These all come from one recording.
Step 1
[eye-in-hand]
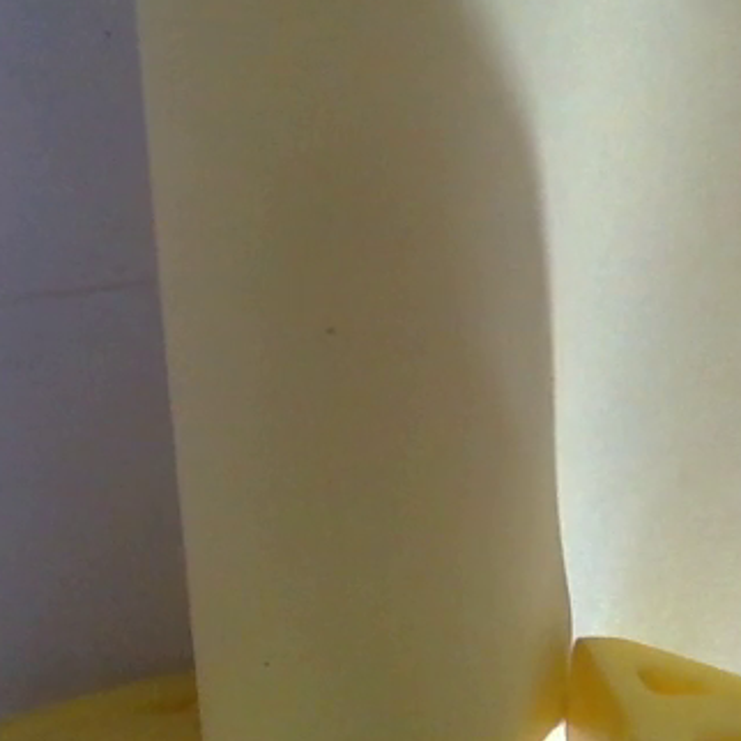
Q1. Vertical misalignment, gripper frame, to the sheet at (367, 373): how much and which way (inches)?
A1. Up by 1.7 inches

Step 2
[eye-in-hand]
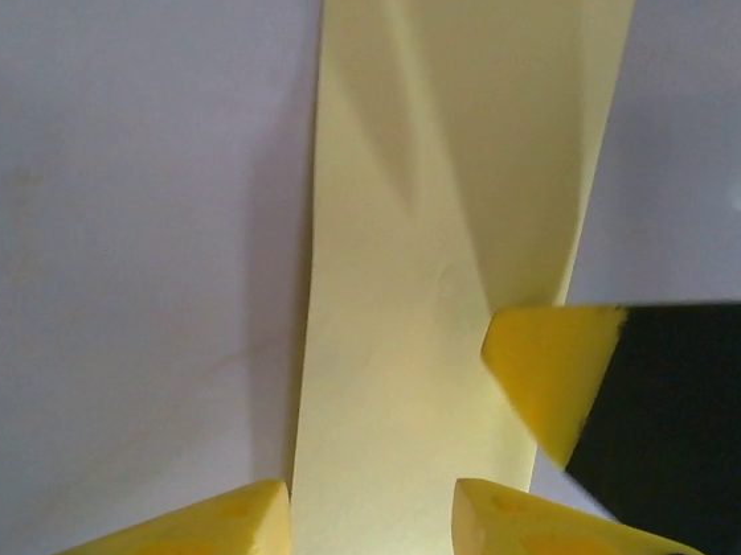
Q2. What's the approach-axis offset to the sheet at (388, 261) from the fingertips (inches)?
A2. 1.8 inches

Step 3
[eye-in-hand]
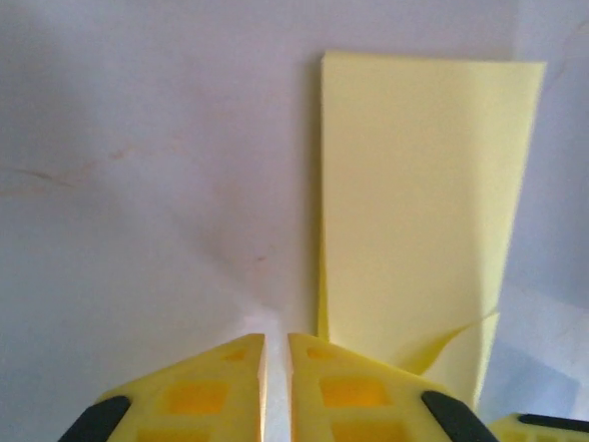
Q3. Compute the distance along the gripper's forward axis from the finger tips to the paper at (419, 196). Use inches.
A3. 1.8 inches

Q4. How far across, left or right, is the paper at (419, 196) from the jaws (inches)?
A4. Right by 1.8 inches

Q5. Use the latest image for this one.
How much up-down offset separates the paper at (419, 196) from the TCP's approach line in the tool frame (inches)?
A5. Up by 0.8 inches

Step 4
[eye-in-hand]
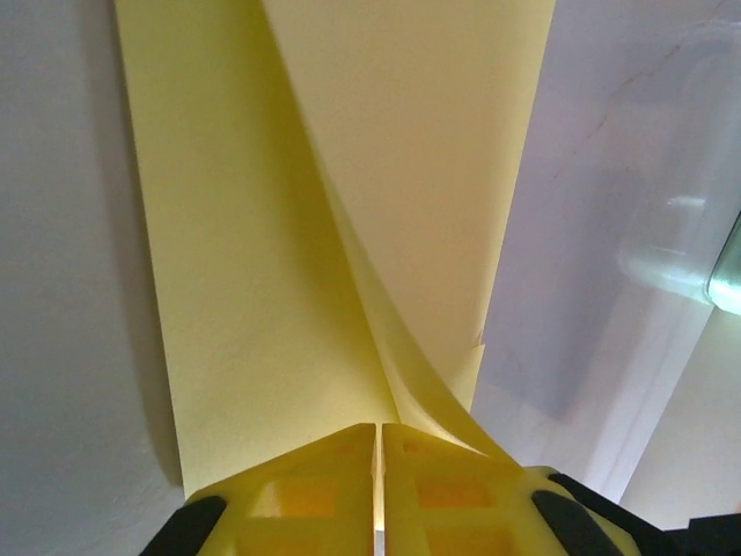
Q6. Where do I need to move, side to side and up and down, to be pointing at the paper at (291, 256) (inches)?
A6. Left by 0.6 inches, up by 1.5 inches

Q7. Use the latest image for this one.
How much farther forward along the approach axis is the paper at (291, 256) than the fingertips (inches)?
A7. 0.3 inches

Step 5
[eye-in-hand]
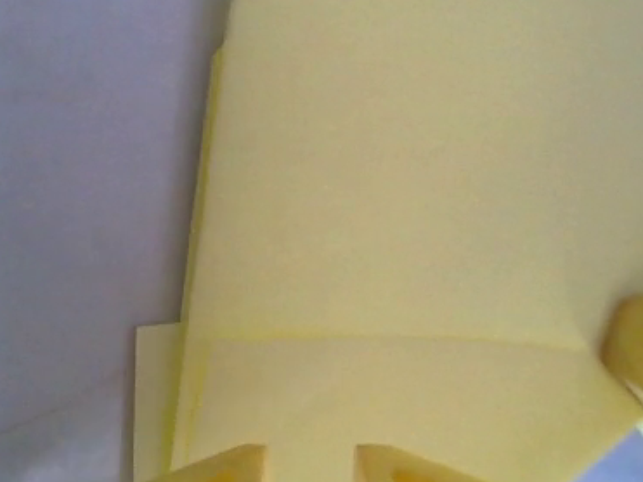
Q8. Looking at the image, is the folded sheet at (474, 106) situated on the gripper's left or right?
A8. Right

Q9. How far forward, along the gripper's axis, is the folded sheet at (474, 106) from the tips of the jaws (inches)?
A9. 2.7 inches

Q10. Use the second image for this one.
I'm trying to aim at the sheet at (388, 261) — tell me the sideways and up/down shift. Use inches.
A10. Right by 0.2 inches, up by 1.2 inches

